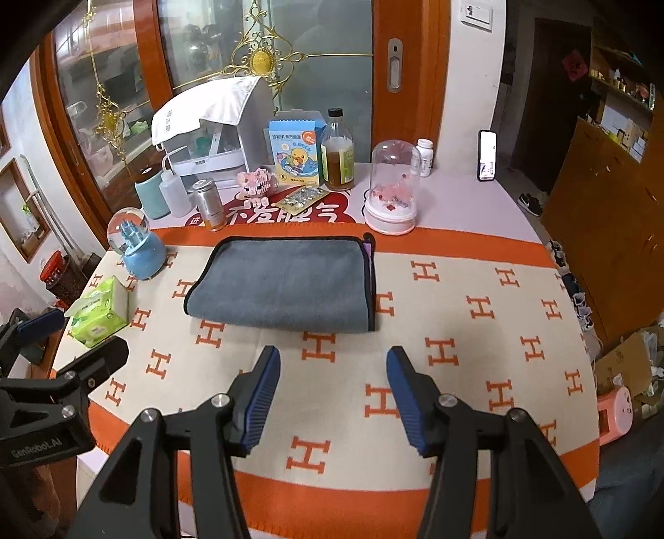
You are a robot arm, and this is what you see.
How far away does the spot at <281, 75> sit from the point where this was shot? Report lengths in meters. 0.514 meters
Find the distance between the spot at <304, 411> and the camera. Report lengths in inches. 11.4 inches
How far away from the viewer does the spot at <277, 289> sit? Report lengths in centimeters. 39.7 centimeters
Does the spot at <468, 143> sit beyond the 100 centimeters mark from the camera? No
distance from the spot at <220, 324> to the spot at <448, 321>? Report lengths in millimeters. 354 millimeters
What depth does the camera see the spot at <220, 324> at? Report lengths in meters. 0.371 meters
